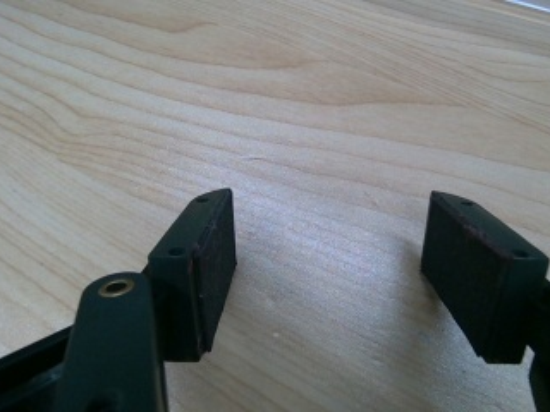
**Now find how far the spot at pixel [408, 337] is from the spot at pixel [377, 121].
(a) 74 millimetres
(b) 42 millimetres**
a

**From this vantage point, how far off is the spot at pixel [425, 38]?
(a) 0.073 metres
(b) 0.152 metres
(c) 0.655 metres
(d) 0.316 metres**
b

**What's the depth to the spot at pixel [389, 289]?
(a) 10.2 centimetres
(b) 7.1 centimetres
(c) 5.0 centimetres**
a

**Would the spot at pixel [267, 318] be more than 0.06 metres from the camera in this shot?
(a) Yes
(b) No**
a

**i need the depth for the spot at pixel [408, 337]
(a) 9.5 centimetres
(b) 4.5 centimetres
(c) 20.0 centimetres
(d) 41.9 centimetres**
a

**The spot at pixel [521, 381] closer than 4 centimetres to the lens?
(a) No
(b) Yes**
a

